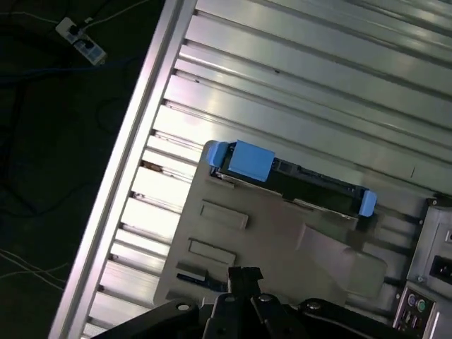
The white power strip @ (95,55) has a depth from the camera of one hundred fifteen centimetres.
